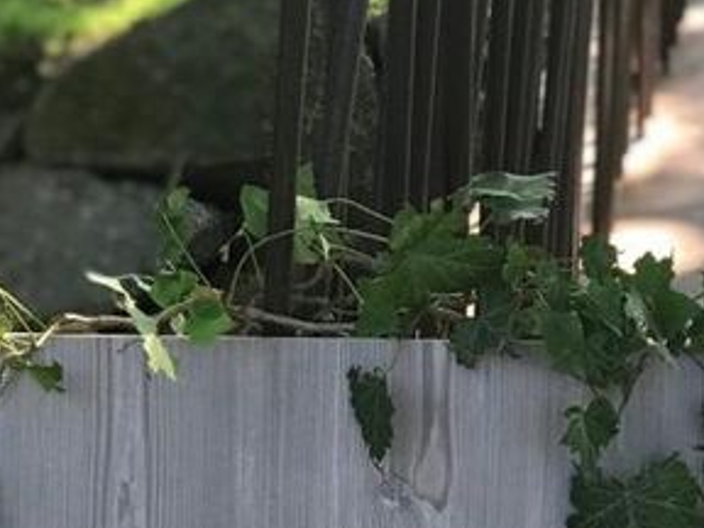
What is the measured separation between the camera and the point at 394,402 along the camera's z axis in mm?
2100

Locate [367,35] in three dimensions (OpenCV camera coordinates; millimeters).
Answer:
(17, -240, 2686)

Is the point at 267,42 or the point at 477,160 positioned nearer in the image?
the point at 477,160

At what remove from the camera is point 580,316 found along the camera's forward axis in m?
2.07

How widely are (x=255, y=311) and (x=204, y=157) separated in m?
3.21

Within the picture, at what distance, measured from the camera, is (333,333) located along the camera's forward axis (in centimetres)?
220

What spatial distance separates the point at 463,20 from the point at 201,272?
0.56 metres

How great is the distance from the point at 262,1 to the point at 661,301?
134 inches

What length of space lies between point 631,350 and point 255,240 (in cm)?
40

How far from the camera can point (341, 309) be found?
233cm

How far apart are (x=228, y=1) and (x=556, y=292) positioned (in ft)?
11.3

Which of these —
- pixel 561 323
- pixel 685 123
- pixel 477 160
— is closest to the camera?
pixel 561 323

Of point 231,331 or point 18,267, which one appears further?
point 18,267

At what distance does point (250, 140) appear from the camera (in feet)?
17.4

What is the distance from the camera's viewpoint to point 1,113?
559cm

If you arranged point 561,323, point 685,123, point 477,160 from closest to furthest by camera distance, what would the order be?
point 561,323
point 477,160
point 685,123

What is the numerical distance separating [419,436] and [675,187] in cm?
225

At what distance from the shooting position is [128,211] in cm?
547

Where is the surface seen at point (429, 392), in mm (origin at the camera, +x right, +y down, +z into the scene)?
(64, 106, 2108)

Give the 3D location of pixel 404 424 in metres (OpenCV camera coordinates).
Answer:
(0.04, 0.13, 2.11)

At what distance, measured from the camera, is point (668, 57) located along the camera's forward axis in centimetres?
515

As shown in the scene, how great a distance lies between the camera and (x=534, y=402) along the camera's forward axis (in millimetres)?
2111

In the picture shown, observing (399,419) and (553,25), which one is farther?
(553,25)
